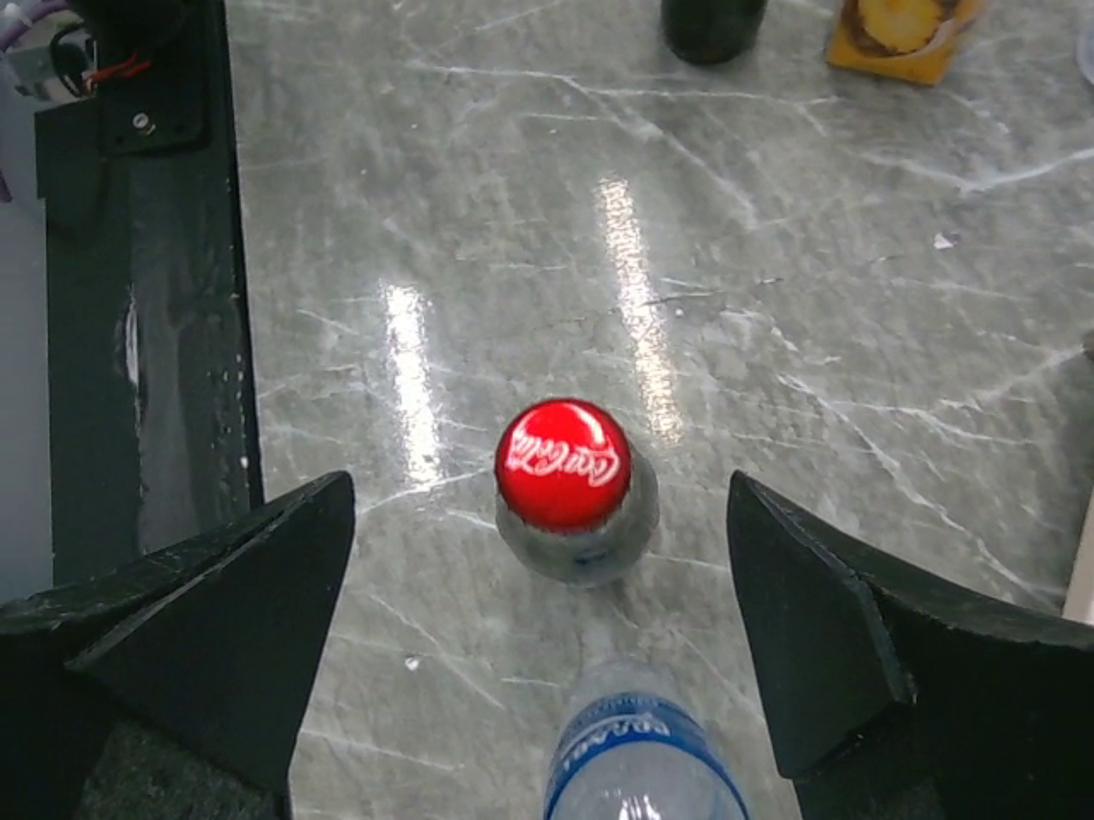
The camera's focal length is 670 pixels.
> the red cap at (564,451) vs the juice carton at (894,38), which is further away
The juice carton.
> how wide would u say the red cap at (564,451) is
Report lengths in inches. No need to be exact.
About 1 inch.
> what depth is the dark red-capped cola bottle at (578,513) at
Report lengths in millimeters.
Depth: 129 millimeters.
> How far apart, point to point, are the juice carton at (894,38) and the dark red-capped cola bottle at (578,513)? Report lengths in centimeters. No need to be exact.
Approximately 39 centimeters.
